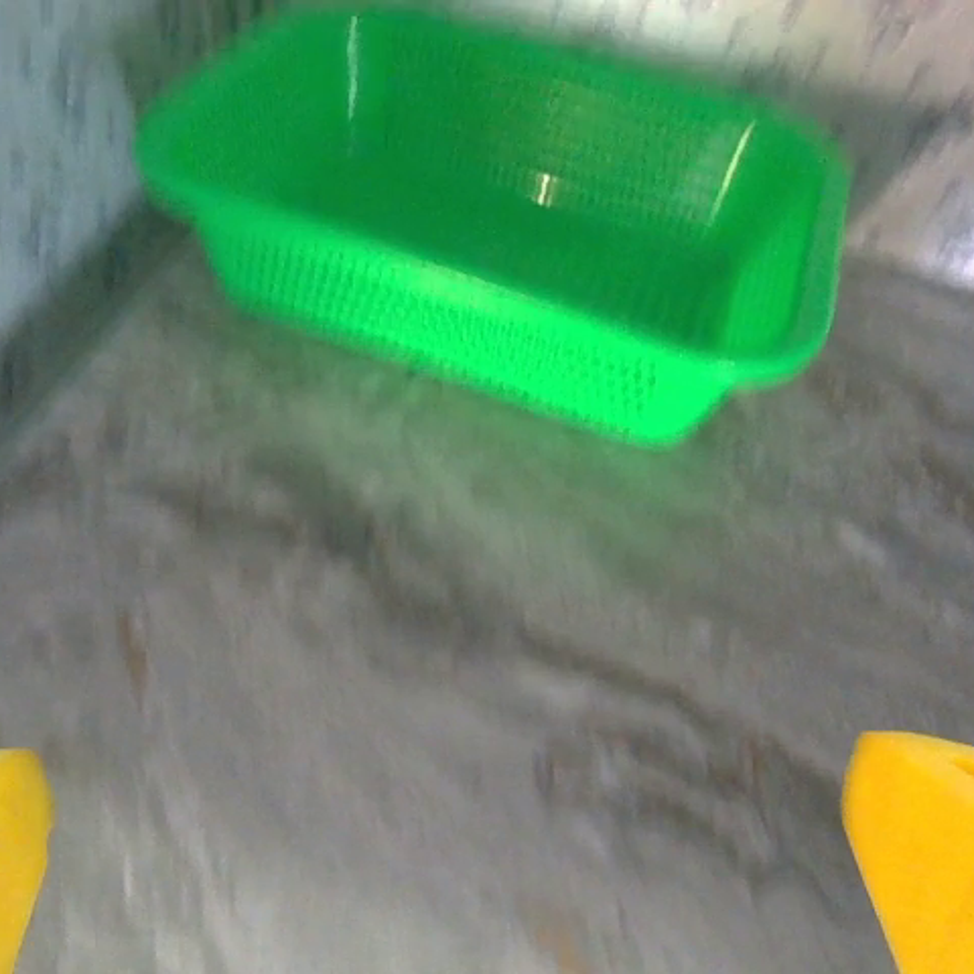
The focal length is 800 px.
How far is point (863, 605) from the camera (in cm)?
39.8
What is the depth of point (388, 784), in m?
0.325
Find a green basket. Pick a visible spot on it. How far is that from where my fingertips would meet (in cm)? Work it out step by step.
Where the fingertips would meet: pixel (441, 787), depth ~ 9.3 cm
Green basket: pixel (502, 224), depth ~ 55.3 cm
Ahead = object depth - fingertip depth = 55.3 - 9.3 = 46.0 cm
Right of the fingertips ~ 4.9 cm
Down from the fingertips ~ -21.9 cm
Total distance = sqrt(ahead**2 + right**2 + down**2) = sqrt(46.0**2 + 4.9**2 + (-21.9)**2) = 51.2 cm
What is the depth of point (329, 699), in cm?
34.5
